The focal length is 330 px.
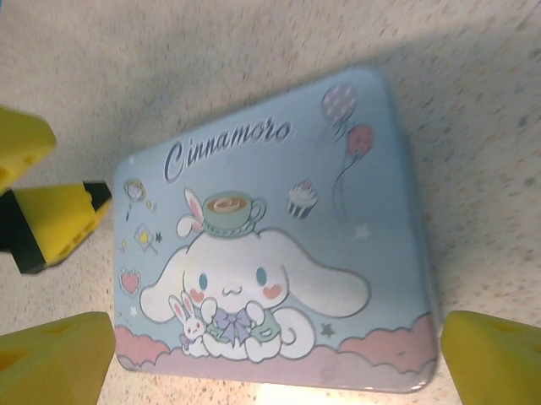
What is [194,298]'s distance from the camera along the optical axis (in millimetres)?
168

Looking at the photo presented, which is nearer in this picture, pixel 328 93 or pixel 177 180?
pixel 328 93

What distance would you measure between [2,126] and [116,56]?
0.915 feet

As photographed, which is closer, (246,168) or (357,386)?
(357,386)

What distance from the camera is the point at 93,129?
0.37 m

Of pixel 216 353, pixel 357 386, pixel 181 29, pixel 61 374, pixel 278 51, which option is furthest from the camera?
pixel 181 29

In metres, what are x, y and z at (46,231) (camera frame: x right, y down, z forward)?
(-0.153, 0.017, 0.223)

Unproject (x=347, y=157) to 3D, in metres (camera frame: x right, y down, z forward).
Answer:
(0.031, -0.020, 0.136)

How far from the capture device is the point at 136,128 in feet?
1.08

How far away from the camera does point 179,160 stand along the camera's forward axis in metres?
0.18

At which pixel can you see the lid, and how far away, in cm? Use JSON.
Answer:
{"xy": [279, 245], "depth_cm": 14.7}

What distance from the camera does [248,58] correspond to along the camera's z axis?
0.27 meters

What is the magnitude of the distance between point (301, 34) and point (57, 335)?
9.50 inches

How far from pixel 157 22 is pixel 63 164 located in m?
0.20

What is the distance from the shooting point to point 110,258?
324 mm

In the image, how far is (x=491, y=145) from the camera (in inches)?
6.87

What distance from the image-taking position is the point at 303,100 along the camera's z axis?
149mm

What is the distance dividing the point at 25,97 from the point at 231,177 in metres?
0.47
